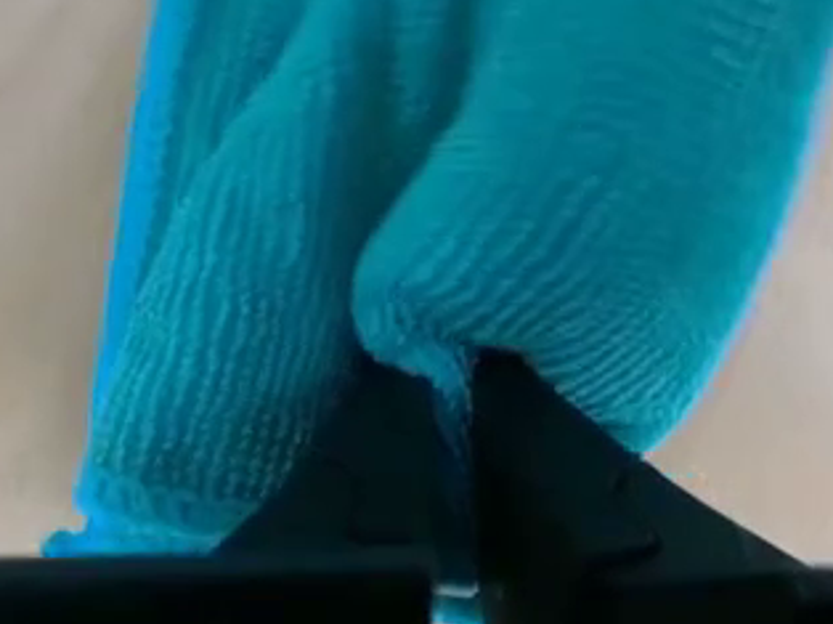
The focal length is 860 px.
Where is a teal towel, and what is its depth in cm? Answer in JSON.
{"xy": [502, 6], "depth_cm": 10.3}
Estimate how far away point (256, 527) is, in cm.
6.1
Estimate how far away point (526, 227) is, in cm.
9.9
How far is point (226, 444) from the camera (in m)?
0.099
